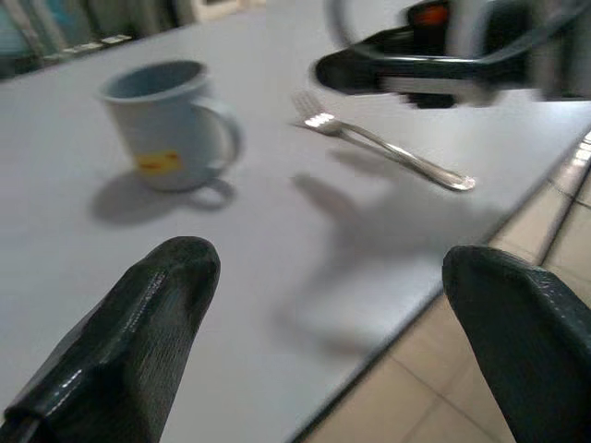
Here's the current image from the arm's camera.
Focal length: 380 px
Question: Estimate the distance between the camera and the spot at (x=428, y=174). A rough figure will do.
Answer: 0.28 m.

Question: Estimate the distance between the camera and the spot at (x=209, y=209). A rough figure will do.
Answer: 0.27 m.

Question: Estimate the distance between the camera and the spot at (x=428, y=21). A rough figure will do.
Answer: 0.19 m.

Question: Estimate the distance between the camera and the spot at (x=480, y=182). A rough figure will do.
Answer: 0.27 m.

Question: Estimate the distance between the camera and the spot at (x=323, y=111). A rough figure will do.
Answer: 0.36 m.

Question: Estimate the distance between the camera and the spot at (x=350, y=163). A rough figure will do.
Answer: 0.30 m.

